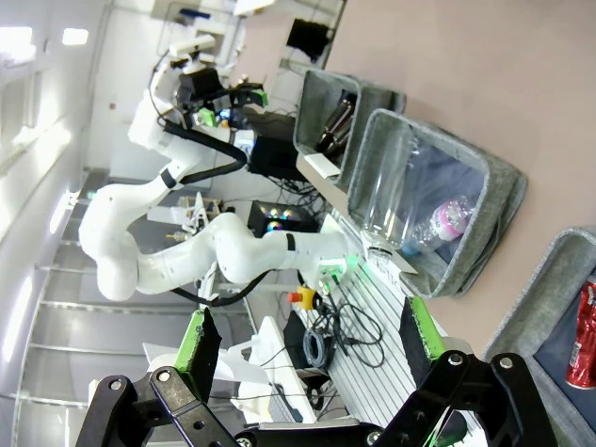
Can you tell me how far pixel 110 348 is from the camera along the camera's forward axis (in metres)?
2.897

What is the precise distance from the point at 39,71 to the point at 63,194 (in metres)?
2.102

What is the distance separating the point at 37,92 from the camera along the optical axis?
7.937 feet

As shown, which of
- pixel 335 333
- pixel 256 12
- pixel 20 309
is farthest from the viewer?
pixel 20 309

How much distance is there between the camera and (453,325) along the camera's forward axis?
51.4 cm

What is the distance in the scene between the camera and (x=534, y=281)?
0.314 m

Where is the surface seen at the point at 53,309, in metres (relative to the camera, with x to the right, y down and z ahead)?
(-2.587, 0.890, 2.905)

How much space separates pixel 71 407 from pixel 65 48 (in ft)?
11.854

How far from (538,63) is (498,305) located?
0.371 meters

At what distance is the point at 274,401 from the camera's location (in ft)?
3.794

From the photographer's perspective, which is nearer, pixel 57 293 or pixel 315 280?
pixel 315 280

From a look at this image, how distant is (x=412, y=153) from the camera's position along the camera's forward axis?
627 millimetres

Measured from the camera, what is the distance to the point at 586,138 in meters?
0.325

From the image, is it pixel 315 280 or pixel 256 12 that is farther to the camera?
pixel 256 12

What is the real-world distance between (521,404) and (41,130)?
3952 millimetres

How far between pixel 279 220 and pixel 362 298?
1654 millimetres

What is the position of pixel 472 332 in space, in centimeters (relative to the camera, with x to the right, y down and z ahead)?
(27.6, 17.2, 47.8)

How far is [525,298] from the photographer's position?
1.078ft

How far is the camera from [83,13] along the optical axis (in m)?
2.902

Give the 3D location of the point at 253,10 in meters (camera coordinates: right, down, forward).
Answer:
(-0.307, -1.481, 2.064)

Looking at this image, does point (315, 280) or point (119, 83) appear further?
point (119, 83)

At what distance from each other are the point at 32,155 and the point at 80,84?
1.591 metres

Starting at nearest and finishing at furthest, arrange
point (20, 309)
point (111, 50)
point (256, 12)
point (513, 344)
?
point (513, 344) < point (256, 12) < point (20, 309) < point (111, 50)
